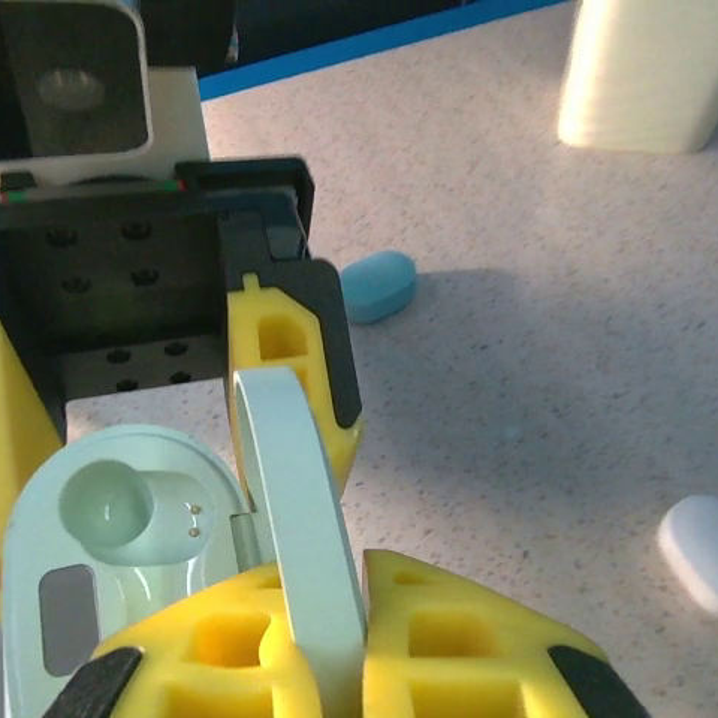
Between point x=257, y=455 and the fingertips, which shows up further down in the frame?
The fingertips
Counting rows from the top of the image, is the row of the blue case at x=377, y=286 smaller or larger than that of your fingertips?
Smaller
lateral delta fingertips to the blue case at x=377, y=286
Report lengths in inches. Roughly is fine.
Right 1 in
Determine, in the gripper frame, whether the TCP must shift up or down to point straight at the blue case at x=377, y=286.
Down
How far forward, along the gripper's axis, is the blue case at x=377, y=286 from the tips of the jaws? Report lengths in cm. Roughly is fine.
31 cm
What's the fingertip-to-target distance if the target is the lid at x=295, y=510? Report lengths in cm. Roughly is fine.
3 cm
